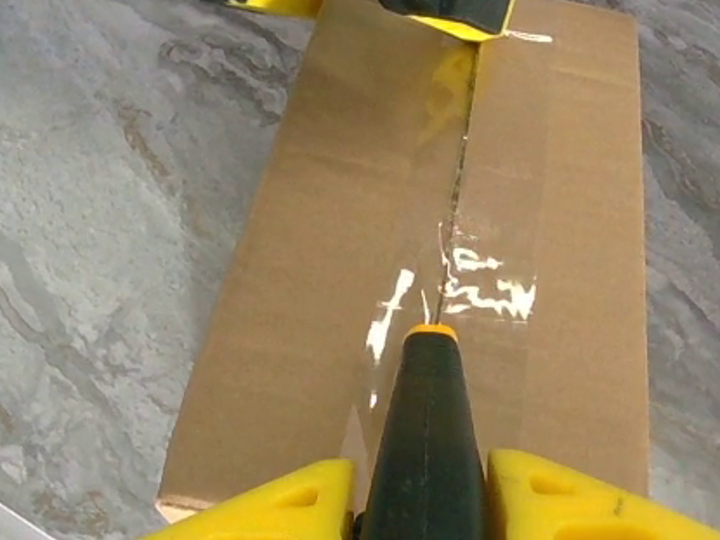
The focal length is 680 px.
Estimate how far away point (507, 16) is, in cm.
24.9
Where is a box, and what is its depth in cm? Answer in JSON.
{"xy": [451, 181], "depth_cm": 22.1}
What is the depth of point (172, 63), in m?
0.46
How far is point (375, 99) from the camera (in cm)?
23.7
